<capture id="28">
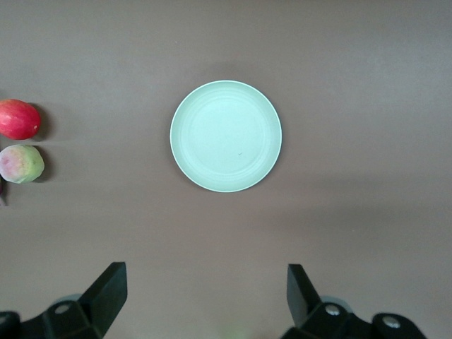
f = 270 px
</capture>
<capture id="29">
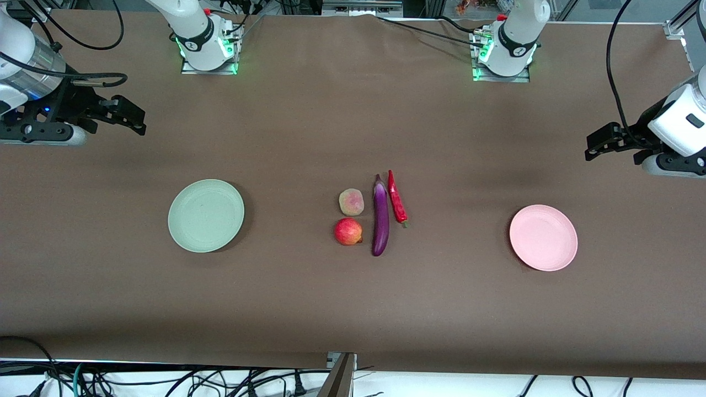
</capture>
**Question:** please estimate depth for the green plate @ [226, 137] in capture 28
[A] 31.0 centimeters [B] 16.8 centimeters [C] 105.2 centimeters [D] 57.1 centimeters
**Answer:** D

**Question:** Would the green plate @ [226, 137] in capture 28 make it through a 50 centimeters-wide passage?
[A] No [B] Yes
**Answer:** B

